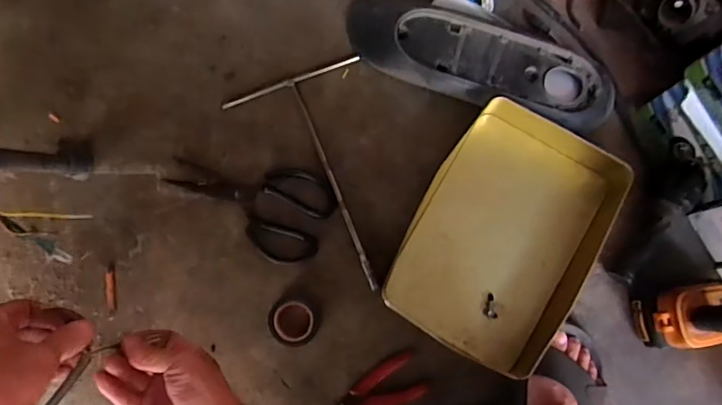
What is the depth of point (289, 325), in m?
0.61
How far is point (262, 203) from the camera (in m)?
0.63
